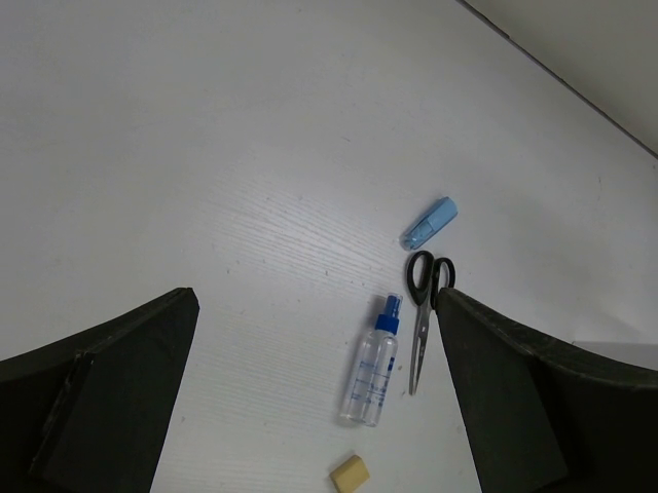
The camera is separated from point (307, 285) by 39.3 cm.
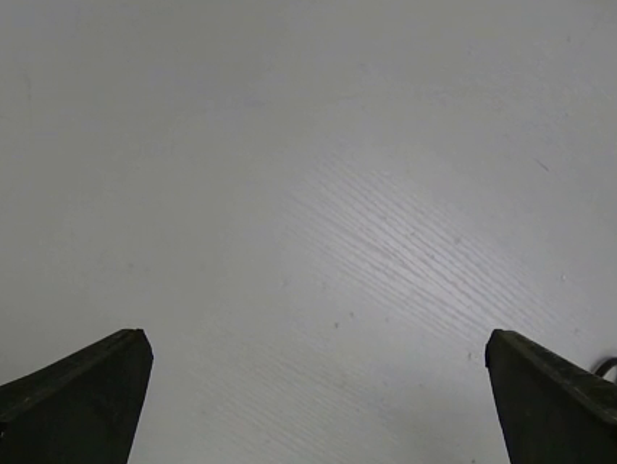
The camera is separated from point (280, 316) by 35.3 cm.
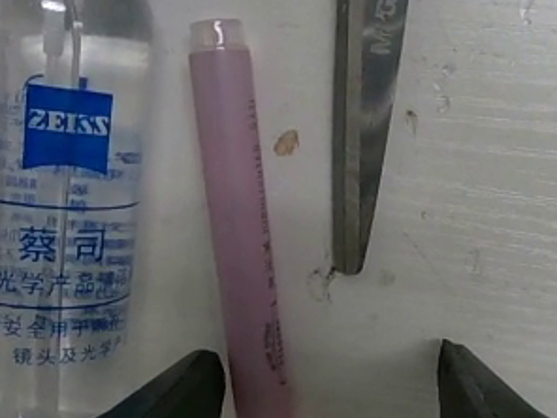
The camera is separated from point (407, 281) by 14.4 cm.
